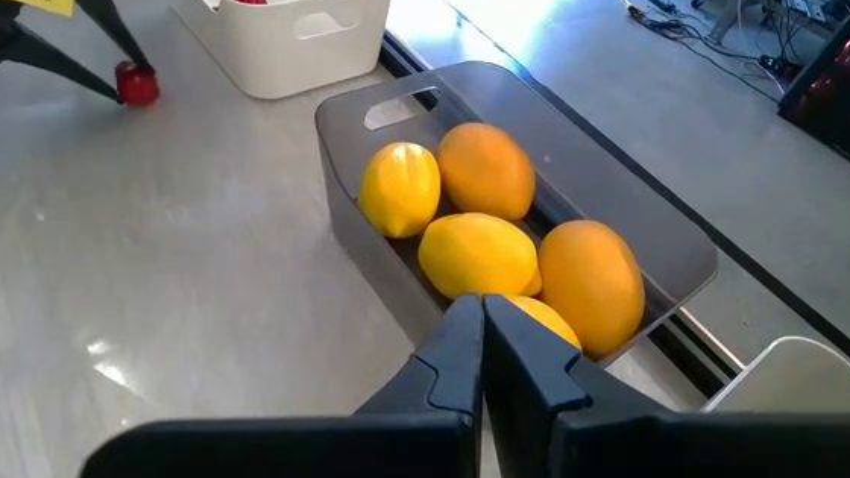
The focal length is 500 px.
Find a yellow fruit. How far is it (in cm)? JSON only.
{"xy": [399, 178], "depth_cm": 28.4}
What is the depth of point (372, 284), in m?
0.289
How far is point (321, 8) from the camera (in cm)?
34.8
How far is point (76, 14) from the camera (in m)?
0.416
